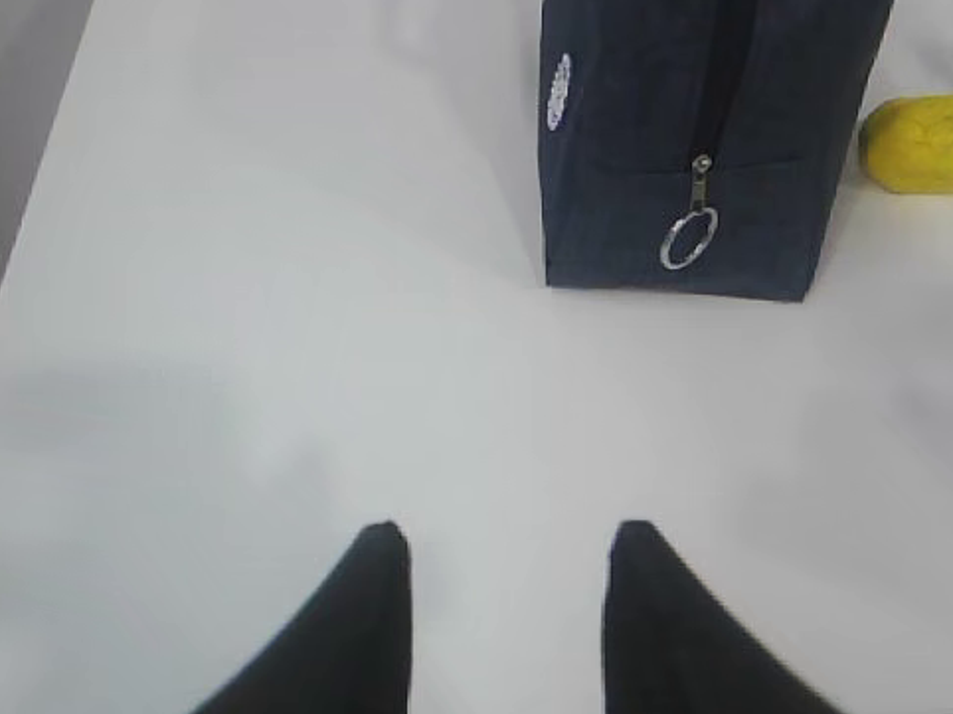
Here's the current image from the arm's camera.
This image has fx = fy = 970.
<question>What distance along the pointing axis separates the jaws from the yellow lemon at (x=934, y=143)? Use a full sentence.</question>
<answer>To be level with the yellow lemon at (x=934, y=143), the gripper must still advance 39.2 centimetres.</answer>
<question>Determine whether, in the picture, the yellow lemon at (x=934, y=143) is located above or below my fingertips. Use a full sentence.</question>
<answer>In the picture, the yellow lemon at (x=934, y=143) is above the fingertips.</answer>
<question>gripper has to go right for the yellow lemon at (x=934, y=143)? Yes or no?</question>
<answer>Yes.</answer>
